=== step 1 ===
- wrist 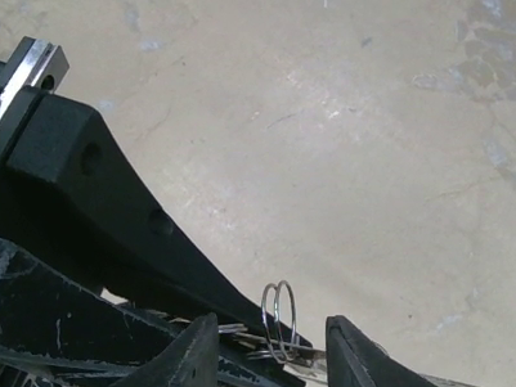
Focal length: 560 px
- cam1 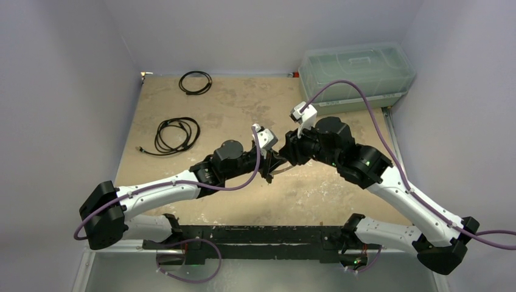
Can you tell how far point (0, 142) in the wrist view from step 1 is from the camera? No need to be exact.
I'd estimate 12cm.

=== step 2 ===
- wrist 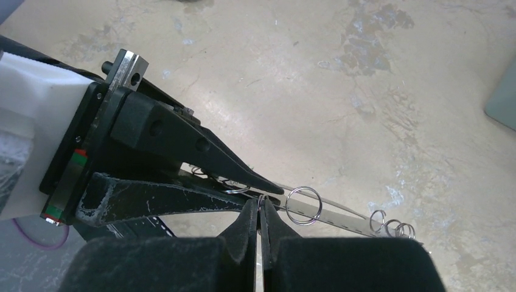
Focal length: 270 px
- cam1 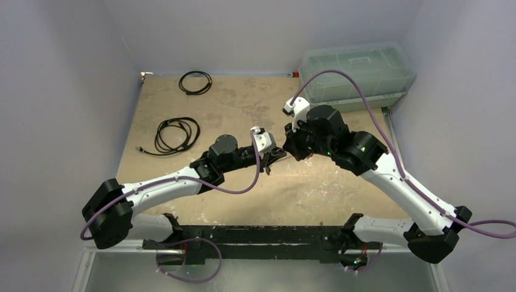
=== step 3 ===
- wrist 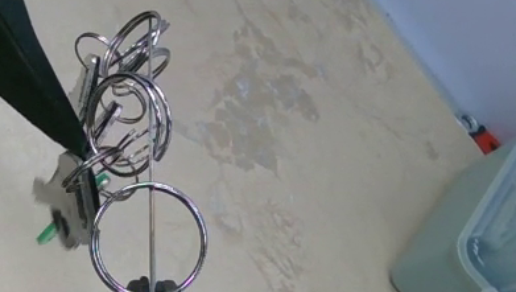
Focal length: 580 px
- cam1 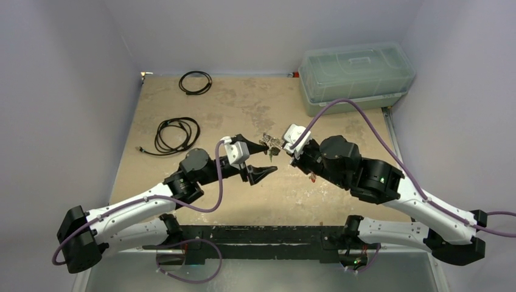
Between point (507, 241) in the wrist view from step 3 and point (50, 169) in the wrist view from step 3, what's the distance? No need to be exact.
37cm

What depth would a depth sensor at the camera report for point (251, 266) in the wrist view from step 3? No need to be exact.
Close to 52cm.

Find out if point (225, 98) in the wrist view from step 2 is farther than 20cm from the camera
Yes.

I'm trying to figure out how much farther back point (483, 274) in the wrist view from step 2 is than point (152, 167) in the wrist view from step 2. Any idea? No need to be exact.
Roughly 24cm.

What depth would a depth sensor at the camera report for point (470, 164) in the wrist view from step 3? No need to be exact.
It's 68cm away.

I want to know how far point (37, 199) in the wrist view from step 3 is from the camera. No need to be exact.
Estimated at 44cm.

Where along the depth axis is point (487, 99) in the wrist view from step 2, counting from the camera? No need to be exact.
Point (487, 99) in the wrist view from step 2 sits about 40cm away.

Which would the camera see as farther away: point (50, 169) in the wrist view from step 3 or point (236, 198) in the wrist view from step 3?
Point (236, 198) in the wrist view from step 3 is farther.

